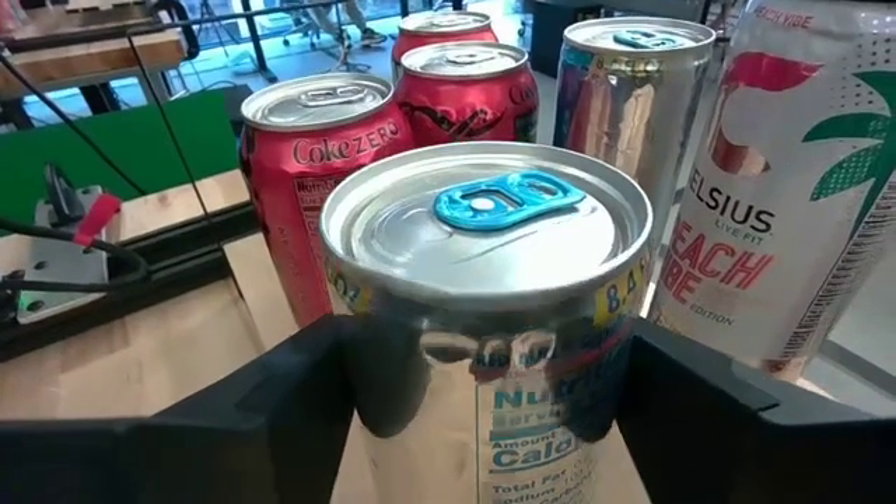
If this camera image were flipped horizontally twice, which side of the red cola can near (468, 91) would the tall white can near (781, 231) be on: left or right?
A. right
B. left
A
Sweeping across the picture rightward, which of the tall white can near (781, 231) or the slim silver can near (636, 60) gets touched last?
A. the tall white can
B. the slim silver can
A
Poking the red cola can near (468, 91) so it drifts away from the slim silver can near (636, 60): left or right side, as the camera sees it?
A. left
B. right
B
